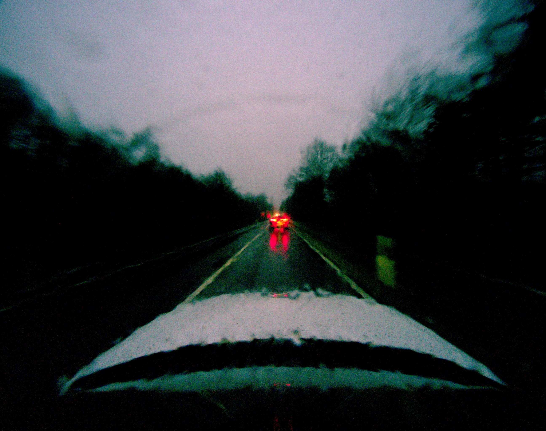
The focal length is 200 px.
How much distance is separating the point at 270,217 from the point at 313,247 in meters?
10.9

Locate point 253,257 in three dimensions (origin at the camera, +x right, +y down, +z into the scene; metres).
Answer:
(-0.85, 1.55, 7.48)

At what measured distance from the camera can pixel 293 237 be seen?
1992 cm

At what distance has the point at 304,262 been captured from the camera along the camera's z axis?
662 cm

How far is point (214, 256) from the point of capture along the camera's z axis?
26.0 feet

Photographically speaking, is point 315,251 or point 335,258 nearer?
point 335,258

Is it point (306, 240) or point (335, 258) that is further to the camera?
point (306, 240)

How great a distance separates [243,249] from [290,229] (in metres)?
11.2

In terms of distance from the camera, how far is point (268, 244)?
65.6 ft

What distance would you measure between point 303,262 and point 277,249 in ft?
44.2

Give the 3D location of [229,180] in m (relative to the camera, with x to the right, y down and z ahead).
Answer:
(-9.89, -6.94, 42.66)

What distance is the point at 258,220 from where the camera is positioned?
54552 mm

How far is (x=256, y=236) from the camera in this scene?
49.7 feet

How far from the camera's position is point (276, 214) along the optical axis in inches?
801

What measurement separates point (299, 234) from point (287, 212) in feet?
14.8

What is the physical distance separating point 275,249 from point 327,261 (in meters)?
13.5

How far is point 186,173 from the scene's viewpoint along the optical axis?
24.7 m

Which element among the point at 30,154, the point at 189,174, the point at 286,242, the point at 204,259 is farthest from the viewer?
the point at 189,174

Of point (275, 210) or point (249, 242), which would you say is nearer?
point (249, 242)

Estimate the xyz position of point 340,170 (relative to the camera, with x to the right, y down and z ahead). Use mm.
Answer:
(8039, -5438, 25806)

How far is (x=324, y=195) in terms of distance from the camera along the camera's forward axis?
43.1 metres

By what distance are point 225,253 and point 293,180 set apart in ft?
113

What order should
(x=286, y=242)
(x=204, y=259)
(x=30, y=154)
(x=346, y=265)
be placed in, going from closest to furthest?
(x=346, y=265), (x=204, y=259), (x=30, y=154), (x=286, y=242)
